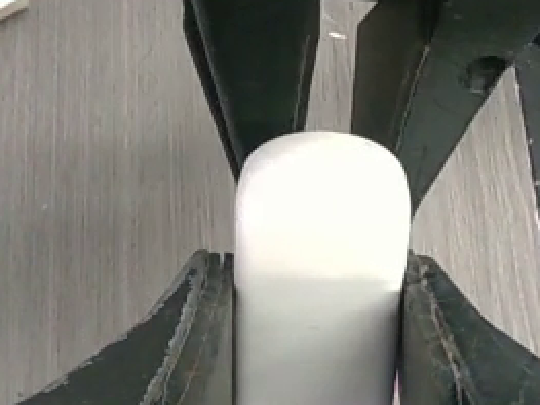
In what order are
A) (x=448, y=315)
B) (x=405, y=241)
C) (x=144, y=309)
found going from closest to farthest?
(x=448, y=315) < (x=405, y=241) < (x=144, y=309)

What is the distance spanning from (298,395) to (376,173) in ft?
0.129

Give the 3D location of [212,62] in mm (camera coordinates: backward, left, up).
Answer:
(-144, 10, 25)

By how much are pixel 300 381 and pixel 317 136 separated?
0.132 ft

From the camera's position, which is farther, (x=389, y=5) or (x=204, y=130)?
(x=204, y=130)

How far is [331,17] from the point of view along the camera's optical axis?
407 millimetres

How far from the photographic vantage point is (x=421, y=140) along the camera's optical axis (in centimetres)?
16.2

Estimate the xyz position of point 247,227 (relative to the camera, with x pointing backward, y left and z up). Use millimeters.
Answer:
(-125, 3, -4)

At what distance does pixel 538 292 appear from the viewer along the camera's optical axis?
0.378 m

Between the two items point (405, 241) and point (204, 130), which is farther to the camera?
point (204, 130)

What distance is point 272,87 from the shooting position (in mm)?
150

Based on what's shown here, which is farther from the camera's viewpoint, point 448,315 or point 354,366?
point 354,366

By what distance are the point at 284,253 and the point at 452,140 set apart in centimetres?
5.5

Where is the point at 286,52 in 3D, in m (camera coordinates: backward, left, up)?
(-0.141, -0.003, 0.026)

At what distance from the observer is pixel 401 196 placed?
12.8 centimetres

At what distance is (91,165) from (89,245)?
3.6 cm

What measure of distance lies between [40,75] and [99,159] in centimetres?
4.9

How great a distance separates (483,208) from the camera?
388 mm

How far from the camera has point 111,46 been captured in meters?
0.382

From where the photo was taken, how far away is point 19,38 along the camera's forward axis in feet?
1.233

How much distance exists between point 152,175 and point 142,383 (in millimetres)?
283

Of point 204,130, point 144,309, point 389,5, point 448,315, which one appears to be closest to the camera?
point 448,315

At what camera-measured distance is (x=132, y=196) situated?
0.362 meters
